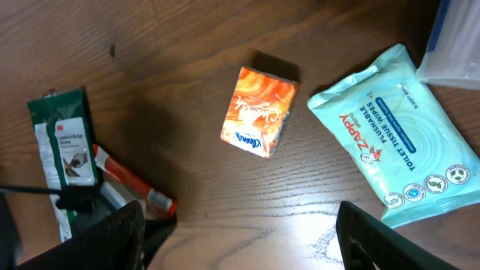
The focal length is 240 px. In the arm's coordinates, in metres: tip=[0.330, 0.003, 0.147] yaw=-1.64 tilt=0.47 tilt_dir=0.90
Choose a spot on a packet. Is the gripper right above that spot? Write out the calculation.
Packet: pixel (379, 109)
Spot straight below the gripper: (300, 144)
Gap right in the image ~ 0.062 m
Gap up in the image ~ 0.037 m
Image right, in the arm's axes = (cos(yaw), sin(yaw)) = (cos(-1.64), sin(-1.64)) = (-0.069, -0.998)
Image up, in the arm's axes = (-sin(yaw), cos(yaw)) = (0.998, -0.069)
Move = gap right * image right + gap up * image up = 0.062 * (-0.069, -0.998) + 0.037 * (0.998, -0.069) = (0.033, -0.064) m
Target = tip + move = (0.330, 0.003) + (0.033, -0.064) = (0.363, -0.061) m
Distance to move = sqrt(0.033**2 + (-0.064)**2) = 0.072 m
Lined up (within 0.02 m)? 0.072 >= 0.02, so no
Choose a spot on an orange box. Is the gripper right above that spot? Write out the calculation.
Orange box: pixel (264, 94)
Spot straight below the gripper: (300, 144)
Gap right in the image ~ -0.028 m
Gap up in the image ~ 0.049 m
Image right, in the arm's axes = (cos(yaw), sin(yaw)) = (cos(-1.64), sin(-1.64)) = (-0.069, -0.998)
Image up, in the arm's axes = (-sin(yaw), cos(yaw)) = (0.998, -0.069)
Move = gap right * image right + gap up * image up = -0.028 * (-0.069, -0.998) + 0.049 * (0.998, -0.069) = (0.051, 0.025) m
Target = tip + move = (0.330, 0.003) + (0.051, 0.025) = (0.381, 0.028) m
Distance to move = sqrt(0.051**2 + 0.025**2) = 0.057 m
Lined up (within 0.02 m)? 0.057 >= 0.02, so no
